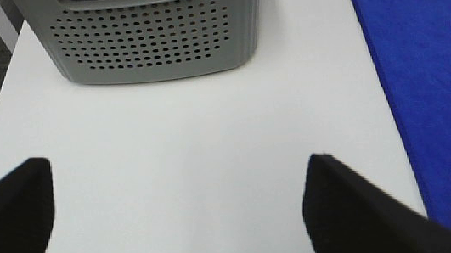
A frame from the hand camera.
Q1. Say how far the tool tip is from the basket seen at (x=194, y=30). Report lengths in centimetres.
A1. Around 29 cm to the basket seen at (x=194, y=30).

